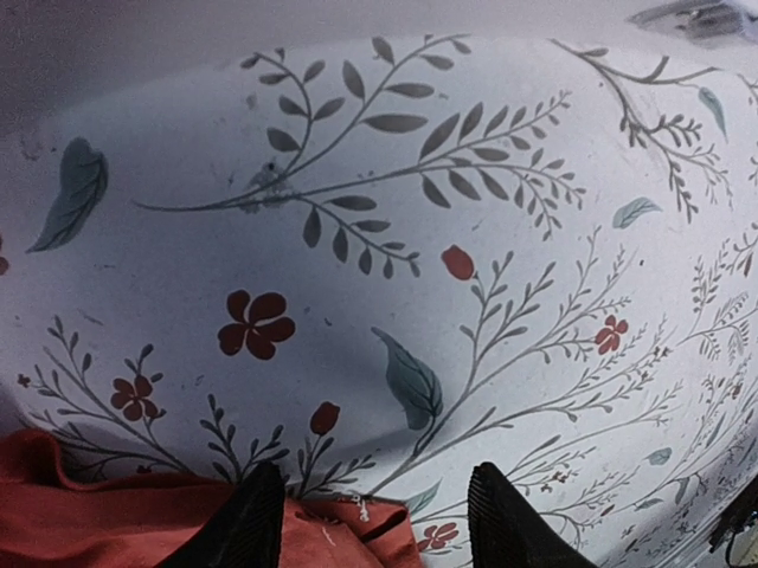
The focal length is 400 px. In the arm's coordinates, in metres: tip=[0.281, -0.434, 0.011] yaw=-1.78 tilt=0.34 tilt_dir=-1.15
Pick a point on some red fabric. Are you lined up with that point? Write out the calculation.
Red fabric: at (59, 523)
Where the gripper would land: (369, 464)
Offset right in the picture ~ -0.093 m
Offset up in the picture ~ -0.014 m
Picture right, in the arm's axes = (cos(yaw), sin(yaw)) = (cos(-1.78), sin(-1.78)) = (-0.208, -0.978)
Picture up, in the arm's axes = (-sin(yaw), cos(yaw)) = (0.978, -0.208)
Move = offset right * picture right + offset up * picture up = -0.093 * (-0.208, -0.978) + (-0.014) * (0.978, -0.208) = (0.006, 0.094) m
New position = tip + move = (0.281, -0.434) + (0.006, 0.094) = (0.287, -0.340) m
Length of the move = sqrt(0.006**2 + 0.094**2) = 0.094 m
Lined up (within 0.02 m)? 0.094 >= 0.02, so no
